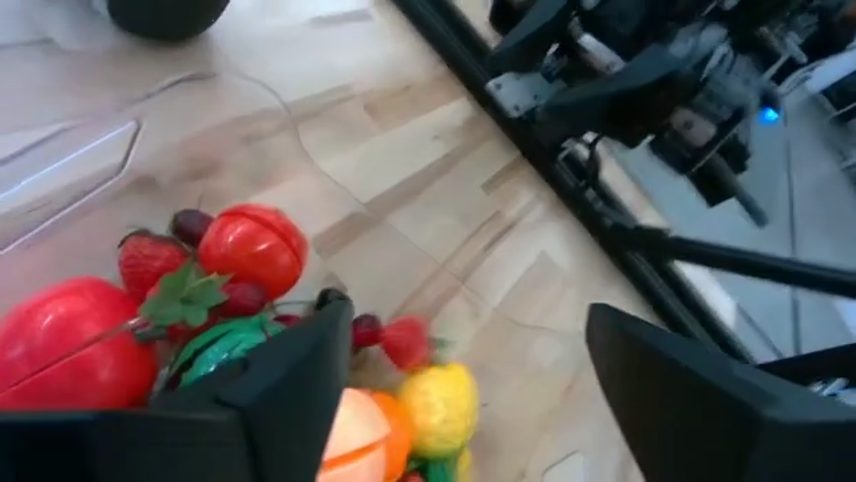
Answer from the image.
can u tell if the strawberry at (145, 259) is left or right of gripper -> Left, I think.
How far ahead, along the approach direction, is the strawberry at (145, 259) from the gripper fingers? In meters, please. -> 0.091 m in the pointing direction.
